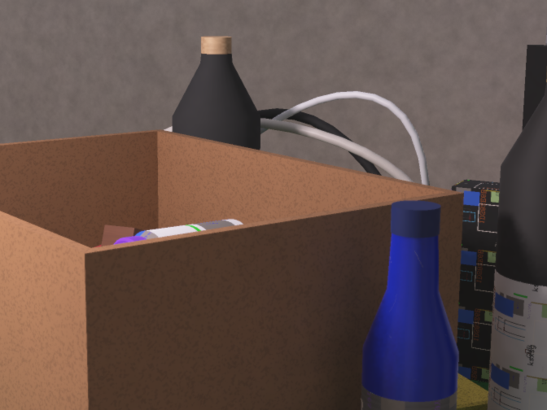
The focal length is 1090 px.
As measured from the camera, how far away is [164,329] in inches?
24.72

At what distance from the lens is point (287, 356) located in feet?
2.267

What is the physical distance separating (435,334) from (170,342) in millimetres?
162

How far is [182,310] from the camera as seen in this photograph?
0.634 meters

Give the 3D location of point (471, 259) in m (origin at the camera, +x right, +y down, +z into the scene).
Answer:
(0.182, 0.050, 1.002)

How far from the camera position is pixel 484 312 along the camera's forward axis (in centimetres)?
100.5

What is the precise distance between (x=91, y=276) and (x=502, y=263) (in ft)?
1.107

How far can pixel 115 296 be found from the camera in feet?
1.981

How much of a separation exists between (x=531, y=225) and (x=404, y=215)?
6.01 inches

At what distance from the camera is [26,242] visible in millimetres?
644

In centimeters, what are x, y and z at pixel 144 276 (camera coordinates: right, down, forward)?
(-7.3, 4.0, 61.3)

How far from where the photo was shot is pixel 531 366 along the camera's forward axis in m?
0.788

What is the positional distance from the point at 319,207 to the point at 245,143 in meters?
0.195

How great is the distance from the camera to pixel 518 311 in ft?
2.585

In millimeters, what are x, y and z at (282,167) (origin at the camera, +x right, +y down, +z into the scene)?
(8, -31, 913)

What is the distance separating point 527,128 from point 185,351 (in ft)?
1.017

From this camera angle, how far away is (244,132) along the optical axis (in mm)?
1052
